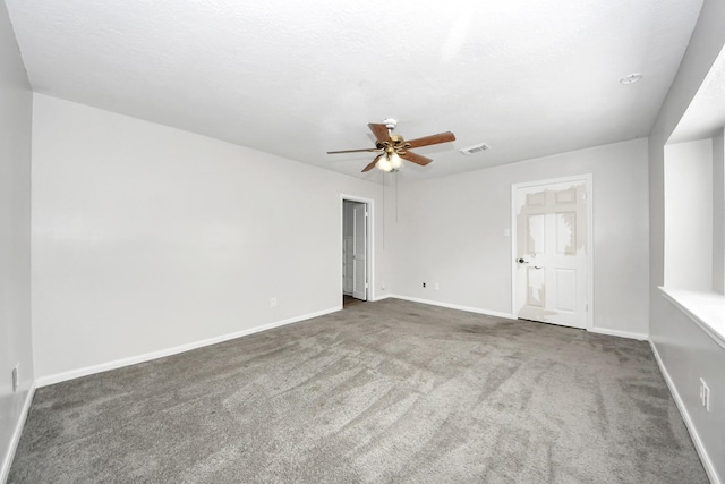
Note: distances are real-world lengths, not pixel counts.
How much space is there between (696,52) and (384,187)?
180 inches

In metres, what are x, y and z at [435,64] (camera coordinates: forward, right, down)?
(2.01, 0.51, -1.24)

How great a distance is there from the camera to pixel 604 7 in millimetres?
1523

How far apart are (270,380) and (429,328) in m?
2.30

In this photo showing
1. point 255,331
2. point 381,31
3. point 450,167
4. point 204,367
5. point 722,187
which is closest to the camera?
point 381,31

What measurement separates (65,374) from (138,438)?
1425 millimetres

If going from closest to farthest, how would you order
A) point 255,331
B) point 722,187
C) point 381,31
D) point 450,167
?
point 381,31
point 722,187
point 255,331
point 450,167

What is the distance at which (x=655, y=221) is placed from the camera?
2.97 meters

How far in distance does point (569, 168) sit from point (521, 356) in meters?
2.70

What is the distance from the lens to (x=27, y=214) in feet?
7.51

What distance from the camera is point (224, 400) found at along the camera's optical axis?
2211 millimetres

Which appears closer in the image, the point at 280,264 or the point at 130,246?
the point at 130,246

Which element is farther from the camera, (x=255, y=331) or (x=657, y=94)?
(x=255, y=331)

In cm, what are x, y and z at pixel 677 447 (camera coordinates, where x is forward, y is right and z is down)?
(168, 184, 119)

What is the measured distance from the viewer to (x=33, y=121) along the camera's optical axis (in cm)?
242

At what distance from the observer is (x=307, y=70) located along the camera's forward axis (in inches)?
81.8

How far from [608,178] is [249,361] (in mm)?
4807

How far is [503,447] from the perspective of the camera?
1.71 metres

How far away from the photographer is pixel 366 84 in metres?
2.25

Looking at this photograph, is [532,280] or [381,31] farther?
[532,280]

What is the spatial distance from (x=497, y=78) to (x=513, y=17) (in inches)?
24.6

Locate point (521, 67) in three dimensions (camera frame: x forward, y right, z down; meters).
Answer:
(2.05, 1.13, -1.24)

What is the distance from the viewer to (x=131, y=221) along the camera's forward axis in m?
2.89
